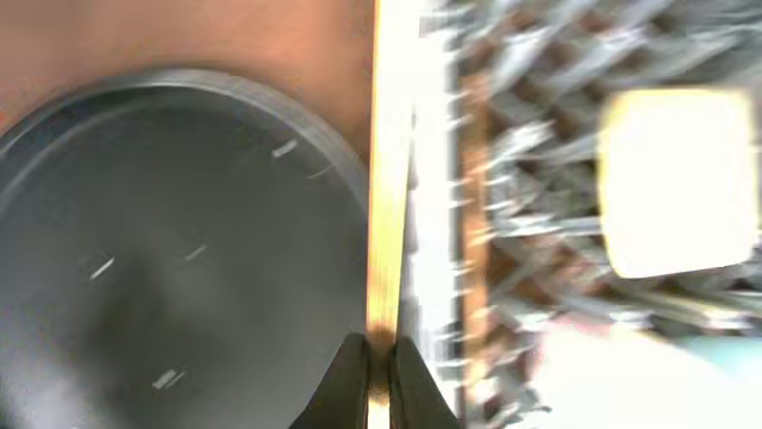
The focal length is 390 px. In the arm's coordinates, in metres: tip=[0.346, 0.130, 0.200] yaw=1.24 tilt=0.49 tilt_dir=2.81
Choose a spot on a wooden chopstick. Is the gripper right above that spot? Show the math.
Wooden chopstick: pixel (383, 179)
Spot straight below the gripper: (376, 355)
Gap right in the image ≈ 0.002 m
Gap up in the image ≈ 0.040 m
Image right, in the arm's axes = (cos(yaw), sin(yaw)) = (cos(1.24), sin(1.24)) = (0.325, 0.946)
Image up, in the arm's axes = (-sin(yaw), cos(yaw)) = (-0.946, 0.325)
Move = gap right × image right + gap up × image up = 0.002 × (0.325, 0.946) + 0.040 × (-0.946, 0.325) = (-0.037, 0.015) m
Goal = tip + move = (0.346, 0.130) + (-0.037, 0.015) = (0.309, 0.145) m
Distance to move = √((-0.037)² + 0.015²) = 0.040 m
Lined up (within 0.02 m)? 0.040 ≥ 0.02, so no
